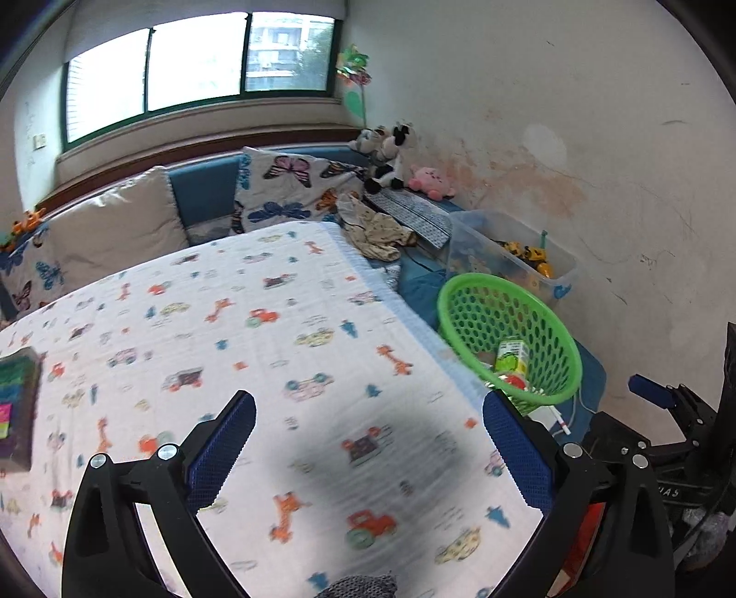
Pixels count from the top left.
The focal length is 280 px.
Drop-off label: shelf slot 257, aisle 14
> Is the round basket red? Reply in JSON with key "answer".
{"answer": "no"}
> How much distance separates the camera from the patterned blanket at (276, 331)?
roughly 34.8 centimetres
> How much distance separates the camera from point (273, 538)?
roughly 17.0 centimetres
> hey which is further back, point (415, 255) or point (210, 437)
point (415, 255)
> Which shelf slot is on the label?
The label gives shelf slot 257.
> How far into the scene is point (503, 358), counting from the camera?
roughly 47.4 centimetres
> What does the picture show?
A gripper is held over a white cloth printed with animals and vehicles, with cushions, soft toys, a basket and a clear bin near a window.
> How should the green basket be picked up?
Grip its rim and keep it level.
